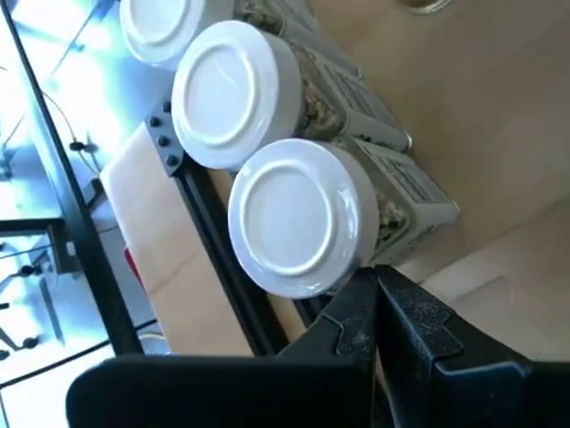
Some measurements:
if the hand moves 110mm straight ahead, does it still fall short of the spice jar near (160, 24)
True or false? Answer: false
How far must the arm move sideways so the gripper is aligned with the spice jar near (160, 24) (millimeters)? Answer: Estimate: 70mm to the left.
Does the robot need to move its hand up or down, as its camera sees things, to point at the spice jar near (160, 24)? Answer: Nudge it up.
